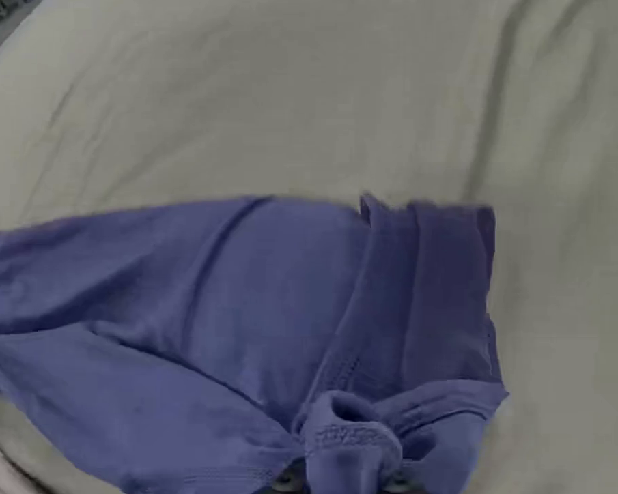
> Estimate the true distance between pixel <193, 113> and pixel <115, 308>. [metres] Digits only.
0.206
> distance from camera to pixel <215, 233> in metres? Digits only.
0.204
> Give me the direct distance from pixel <534, 264> to pixel <581, 303>. [metres] Digits only.
0.034
> Pick the farther one: pixel <115, 308> or pixel <474, 490>.
pixel <115, 308>
> Between pixel <215, 233> and pixel <69, 129>, what's the distance in metres? Digits only.
0.337
> Give me the depth of pixel <581, 303>. [metres] Digits only.
0.170
> Compute the depth of pixel <69, 129> in camera coordinates. [metres] Digits only.
0.401
> Taking 0.11 m as the threshold, is pixel <534, 264> beyond it from the camera? Return a boolean.
true
